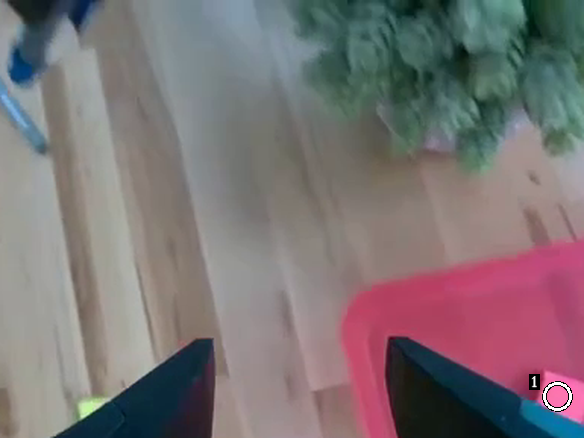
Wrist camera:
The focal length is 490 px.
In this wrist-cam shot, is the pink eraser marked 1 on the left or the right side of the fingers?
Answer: right
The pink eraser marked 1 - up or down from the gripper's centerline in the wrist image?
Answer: down
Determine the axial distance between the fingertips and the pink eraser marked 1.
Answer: about 11.4 cm
